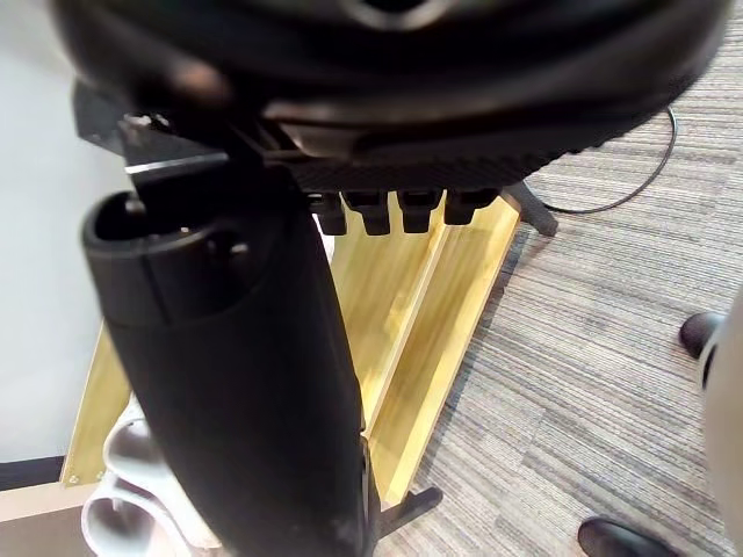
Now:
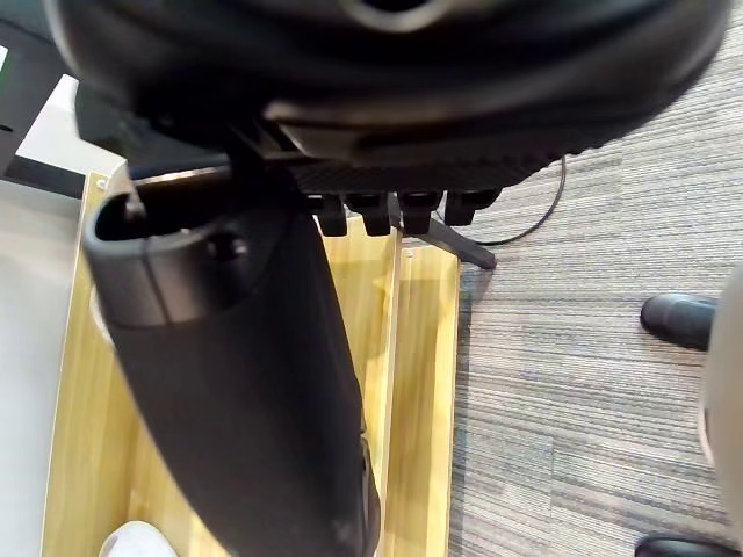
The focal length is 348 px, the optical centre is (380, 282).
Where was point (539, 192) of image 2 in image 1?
[632, 168]
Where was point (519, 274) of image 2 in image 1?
[576, 250]
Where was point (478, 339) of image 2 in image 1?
[509, 302]
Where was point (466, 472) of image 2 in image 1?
[454, 413]
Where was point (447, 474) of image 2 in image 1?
[437, 409]
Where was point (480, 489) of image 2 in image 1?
[462, 430]
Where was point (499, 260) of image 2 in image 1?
[561, 230]
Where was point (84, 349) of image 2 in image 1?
hidden
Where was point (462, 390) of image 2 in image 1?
[476, 343]
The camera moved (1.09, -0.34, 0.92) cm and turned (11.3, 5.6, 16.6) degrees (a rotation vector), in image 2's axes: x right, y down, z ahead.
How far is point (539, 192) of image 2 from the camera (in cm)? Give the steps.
In image 1: (632, 168)
Lens distortion: small
With the camera's turn undone = (632, 168) rotated by (-11.3, -5.6, -16.6) degrees = (543, 189)
Shift in x = 543 - 539 = 4 px, too small to triangulate
Estimated depth ≈ 58.9 cm
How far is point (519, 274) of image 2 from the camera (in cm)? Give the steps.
In image 1: (576, 250)
Lens distortion: small
With the camera's turn undone = (576, 250) rotated by (-11.3, -5.6, -16.6) degrees = (525, 271)
Shift in x = 525 - 519 = 6 px, too small to triangulate
Estimated depth ≈ 59.0 cm
